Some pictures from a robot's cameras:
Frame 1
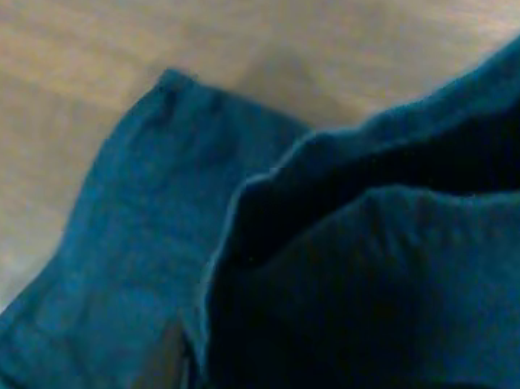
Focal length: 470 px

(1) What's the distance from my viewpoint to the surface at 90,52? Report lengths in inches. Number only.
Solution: 13.2
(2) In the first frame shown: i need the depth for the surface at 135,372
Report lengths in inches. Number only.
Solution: 11.0
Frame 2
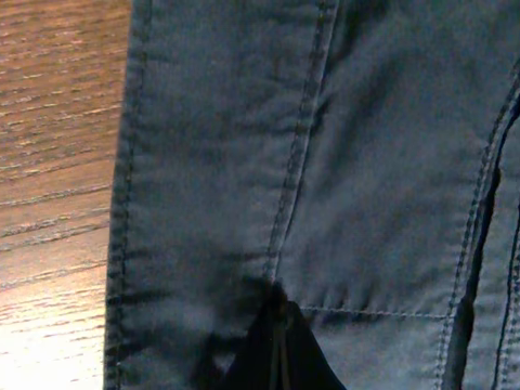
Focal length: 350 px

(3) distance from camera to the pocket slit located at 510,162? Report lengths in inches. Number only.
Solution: 4.1
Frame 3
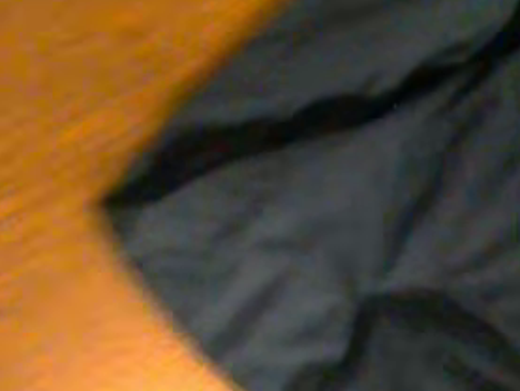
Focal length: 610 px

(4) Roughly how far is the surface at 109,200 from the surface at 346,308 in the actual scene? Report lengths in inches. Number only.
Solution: 3.5
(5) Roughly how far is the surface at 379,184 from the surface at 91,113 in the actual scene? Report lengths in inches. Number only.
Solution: 3.8
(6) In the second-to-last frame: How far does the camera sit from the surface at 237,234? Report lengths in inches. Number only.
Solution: 3.9
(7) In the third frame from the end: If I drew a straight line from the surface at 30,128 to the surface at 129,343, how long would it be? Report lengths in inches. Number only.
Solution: 6.9
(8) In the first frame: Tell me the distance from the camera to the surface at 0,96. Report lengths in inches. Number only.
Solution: 13.5
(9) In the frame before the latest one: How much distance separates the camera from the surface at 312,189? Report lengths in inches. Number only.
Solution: 3.9
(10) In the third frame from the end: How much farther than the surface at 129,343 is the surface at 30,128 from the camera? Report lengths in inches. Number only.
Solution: 1.9
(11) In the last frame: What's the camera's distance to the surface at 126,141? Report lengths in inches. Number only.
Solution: 8.3
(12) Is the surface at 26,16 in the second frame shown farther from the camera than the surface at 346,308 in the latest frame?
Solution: no
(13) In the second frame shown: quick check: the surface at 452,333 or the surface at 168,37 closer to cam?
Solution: surface at 168,37
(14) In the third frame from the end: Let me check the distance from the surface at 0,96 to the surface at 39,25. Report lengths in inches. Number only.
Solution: 2.6
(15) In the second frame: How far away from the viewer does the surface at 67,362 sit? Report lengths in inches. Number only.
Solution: 4.1
